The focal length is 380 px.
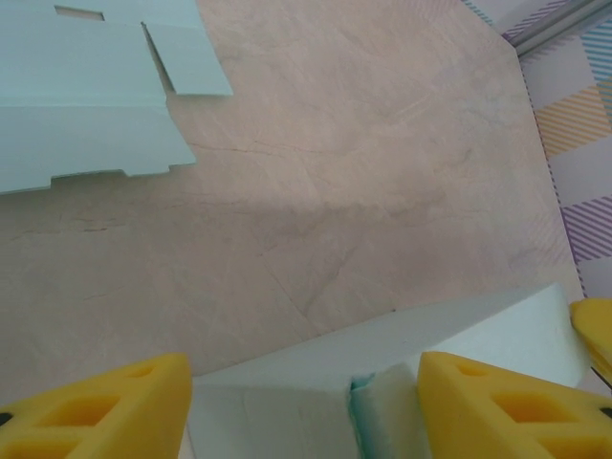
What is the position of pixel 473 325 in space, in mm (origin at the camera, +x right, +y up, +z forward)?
(56, -31, 122)

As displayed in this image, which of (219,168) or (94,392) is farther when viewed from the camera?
(219,168)

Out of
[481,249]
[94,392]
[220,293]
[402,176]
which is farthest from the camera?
[481,249]

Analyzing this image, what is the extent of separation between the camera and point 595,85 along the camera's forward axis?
1.888 feet

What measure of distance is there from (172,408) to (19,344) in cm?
8.4

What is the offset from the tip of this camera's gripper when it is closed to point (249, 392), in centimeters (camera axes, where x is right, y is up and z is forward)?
(-1.7, -1.7, 2.7)

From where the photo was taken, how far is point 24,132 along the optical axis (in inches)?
5.63

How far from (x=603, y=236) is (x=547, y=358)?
53.0cm

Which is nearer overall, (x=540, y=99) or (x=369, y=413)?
(x=369, y=413)

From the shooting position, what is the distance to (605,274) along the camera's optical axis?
21.20 inches

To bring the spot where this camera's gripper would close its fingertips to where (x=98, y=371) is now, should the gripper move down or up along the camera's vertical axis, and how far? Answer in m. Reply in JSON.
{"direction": "down", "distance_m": 0.019}

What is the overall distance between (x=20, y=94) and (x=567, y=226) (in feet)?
2.252

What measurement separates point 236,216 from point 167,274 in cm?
4.8

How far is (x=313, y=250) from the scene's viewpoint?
0.740 ft

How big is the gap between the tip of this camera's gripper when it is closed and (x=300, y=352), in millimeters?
74

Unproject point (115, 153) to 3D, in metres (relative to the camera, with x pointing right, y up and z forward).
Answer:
(-0.077, 0.032, 0.155)

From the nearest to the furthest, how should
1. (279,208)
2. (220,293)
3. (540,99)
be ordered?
(220,293) → (279,208) → (540,99)

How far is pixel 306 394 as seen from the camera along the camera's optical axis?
0.100 metres

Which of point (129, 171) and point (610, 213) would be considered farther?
point (610, 213)

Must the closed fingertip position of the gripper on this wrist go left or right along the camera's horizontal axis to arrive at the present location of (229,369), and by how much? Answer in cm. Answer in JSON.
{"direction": "left", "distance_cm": 3.2}

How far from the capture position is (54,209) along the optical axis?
0.482 feet

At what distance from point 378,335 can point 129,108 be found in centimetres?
15.2

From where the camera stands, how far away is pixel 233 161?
8.12 inches

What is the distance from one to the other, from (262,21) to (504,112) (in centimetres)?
38.7

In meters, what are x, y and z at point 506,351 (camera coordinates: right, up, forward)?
(0.071, -0.042, 0.128)

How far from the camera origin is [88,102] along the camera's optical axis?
165mm

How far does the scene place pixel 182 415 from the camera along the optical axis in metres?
0.088
